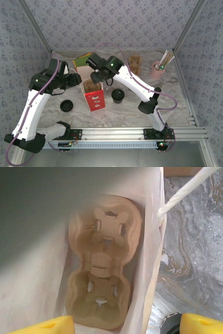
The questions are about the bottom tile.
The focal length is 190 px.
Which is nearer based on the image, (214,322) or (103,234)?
(214,322)

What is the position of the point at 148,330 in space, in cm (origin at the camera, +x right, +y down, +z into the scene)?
(6.6, 14.1, 33.1)

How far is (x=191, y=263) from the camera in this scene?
1.111 ft

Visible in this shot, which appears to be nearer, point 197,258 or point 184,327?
point 184,327

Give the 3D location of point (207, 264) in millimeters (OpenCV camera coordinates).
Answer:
(176, 25, 335)

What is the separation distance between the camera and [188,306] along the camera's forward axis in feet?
1.098

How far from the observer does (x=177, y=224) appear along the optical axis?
1.136 feet

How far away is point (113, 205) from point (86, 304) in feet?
0.568

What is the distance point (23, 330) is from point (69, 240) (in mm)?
220

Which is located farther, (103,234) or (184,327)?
(103,234)

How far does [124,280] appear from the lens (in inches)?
11.50

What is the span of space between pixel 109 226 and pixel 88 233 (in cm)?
3.5

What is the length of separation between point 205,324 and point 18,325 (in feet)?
0.573

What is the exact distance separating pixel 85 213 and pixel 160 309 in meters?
0.214

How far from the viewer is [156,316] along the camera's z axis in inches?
13.40

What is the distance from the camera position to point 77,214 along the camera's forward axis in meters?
0.289

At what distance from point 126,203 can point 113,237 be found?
6.3 centimetres

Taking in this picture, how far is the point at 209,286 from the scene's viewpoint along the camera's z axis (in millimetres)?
332

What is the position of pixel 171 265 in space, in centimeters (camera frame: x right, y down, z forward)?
(11.1, 2.7, 34.3)

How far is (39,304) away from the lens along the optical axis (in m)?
0.211

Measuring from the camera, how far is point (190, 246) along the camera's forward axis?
34.1 centimetres
